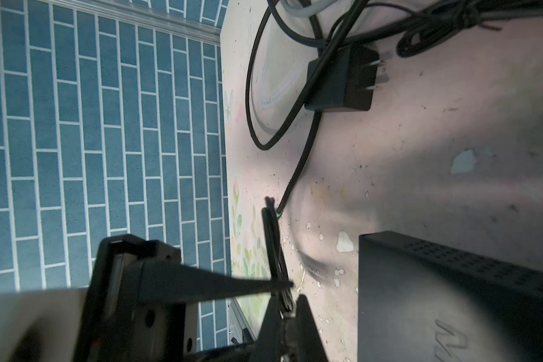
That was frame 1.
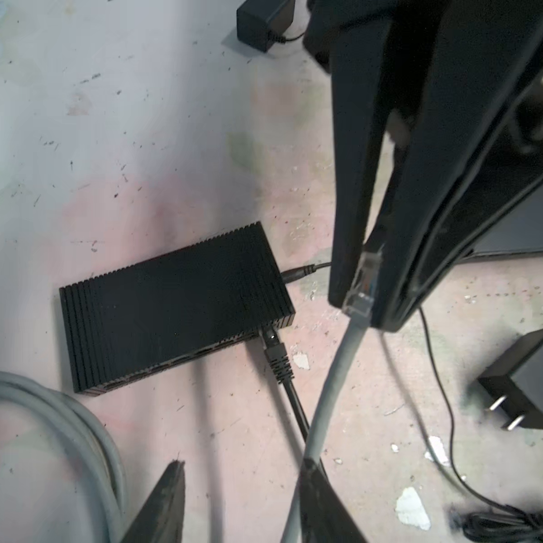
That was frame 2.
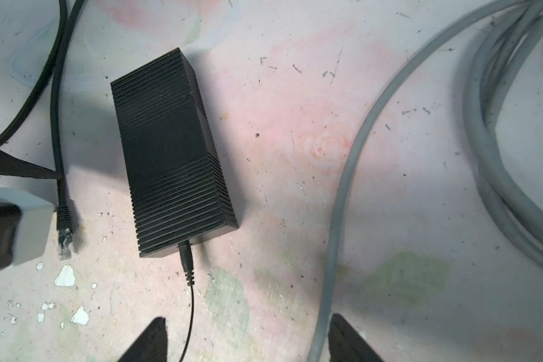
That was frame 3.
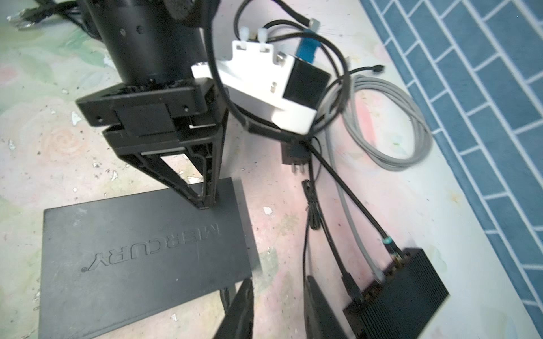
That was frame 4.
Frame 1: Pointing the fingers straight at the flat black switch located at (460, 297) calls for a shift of 0.069 m right and 0.016 m up.
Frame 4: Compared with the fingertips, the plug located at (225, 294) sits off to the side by 0.051 m left.
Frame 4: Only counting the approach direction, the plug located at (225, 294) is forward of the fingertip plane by 0.063 m.
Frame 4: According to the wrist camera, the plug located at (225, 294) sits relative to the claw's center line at 0.102 m down.
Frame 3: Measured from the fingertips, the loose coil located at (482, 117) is 0.178 m away.
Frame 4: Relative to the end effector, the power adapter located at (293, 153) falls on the right.
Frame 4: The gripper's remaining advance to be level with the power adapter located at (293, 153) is 0.178 m.
